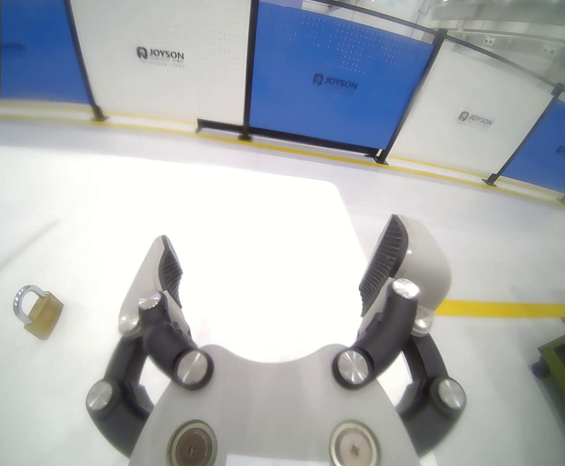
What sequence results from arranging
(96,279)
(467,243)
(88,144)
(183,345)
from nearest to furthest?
(183,345)
(96,279)
(467,243)
(88,144)

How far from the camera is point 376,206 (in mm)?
1612

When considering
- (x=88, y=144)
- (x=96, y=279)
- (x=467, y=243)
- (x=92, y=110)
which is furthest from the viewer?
(x=92, y=110)

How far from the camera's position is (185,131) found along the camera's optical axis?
1.963 metres

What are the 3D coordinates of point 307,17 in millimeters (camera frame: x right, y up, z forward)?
(188, 1445, 1429)

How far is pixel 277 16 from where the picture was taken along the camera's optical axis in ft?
4.703

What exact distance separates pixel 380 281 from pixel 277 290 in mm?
237

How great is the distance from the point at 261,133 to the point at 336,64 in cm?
83.8

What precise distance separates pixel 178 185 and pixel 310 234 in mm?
293

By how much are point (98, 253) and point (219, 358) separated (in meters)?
0.351

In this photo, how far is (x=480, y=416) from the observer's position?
2.372 ft

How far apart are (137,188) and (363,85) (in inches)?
76.48

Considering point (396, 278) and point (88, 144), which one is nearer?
point (396, 278)

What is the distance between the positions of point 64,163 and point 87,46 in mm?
1966

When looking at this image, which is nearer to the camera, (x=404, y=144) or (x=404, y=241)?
(x=404, y=241)

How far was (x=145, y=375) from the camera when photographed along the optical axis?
208 millimetres

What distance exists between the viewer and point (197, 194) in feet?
1.423

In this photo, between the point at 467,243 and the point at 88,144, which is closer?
the point at 467,243

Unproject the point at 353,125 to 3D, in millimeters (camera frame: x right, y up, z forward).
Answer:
(669, 890, 1947)

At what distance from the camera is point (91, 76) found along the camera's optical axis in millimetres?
1666

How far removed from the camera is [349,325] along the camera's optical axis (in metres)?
0.284

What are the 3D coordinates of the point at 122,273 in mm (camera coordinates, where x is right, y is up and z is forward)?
(-222, -73, 286)

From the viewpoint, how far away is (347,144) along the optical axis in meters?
2.078
